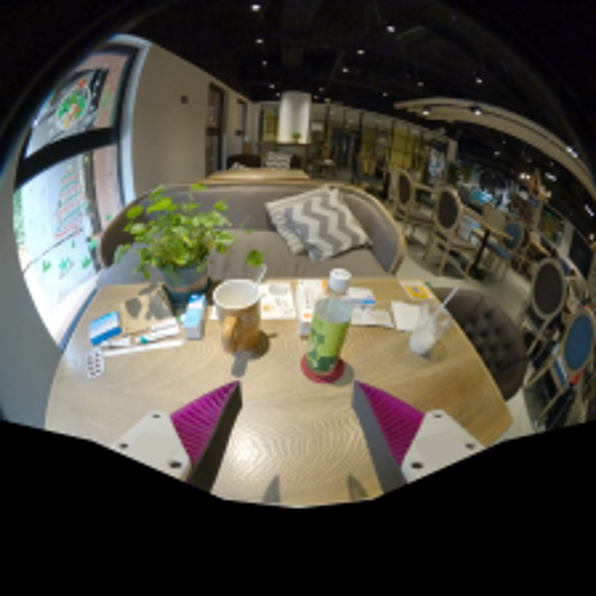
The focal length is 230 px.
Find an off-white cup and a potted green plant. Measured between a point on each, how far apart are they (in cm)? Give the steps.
Off-white cup: pixel (238, 331), depth ~ 41.6 cm
Potted green plant: pixel (182, 240), depth ~ 45.2 cm
Difference in the image plane ~ 23.4 cm
Depth difference = 45.2 - 41.6 = 3.6 cm
Distance = sqrt(difference in the image plane**2 + depth difference**2) = sqrt(23.4**2 + 3.6**2) = 23.7 cm
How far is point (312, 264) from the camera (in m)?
1.219
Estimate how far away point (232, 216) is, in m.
1.429
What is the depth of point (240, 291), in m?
0.458
